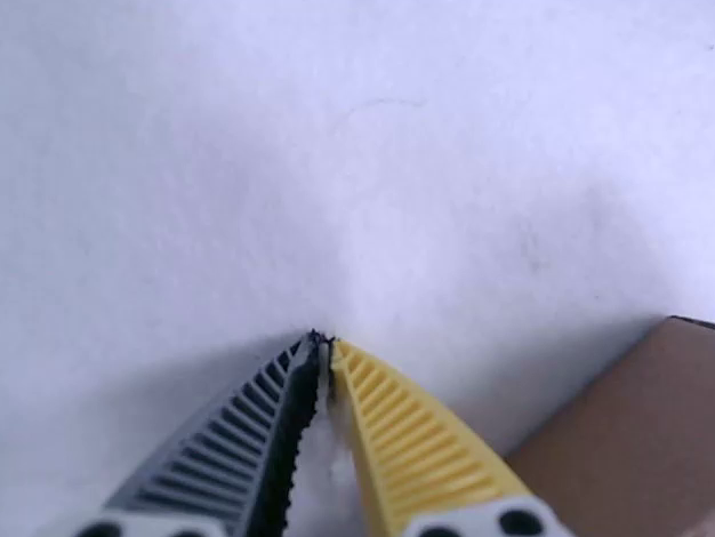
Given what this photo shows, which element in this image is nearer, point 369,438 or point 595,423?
point 369,438

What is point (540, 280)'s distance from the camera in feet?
0.476

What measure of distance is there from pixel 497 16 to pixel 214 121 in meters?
0.077

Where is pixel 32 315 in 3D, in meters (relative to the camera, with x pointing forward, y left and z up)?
(0.130, 0.082, -0.012)

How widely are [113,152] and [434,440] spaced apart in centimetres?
10.0

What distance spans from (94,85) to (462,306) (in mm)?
109

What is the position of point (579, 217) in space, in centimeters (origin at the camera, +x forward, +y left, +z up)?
(14.4, -6.2, 1.4)

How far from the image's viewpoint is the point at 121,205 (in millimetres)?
129

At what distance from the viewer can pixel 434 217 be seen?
0.456 ft

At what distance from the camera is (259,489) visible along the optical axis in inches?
3.32

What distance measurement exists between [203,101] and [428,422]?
0.301ft

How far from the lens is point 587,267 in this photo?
0.146 m

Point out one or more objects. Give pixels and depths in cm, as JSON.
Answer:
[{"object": "white table", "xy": [335, 131], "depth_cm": 13.2}]

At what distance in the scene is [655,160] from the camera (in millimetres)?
144

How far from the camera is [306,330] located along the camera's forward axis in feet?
0.454

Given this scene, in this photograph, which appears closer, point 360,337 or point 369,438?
point 369,438

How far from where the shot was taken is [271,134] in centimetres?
13.0
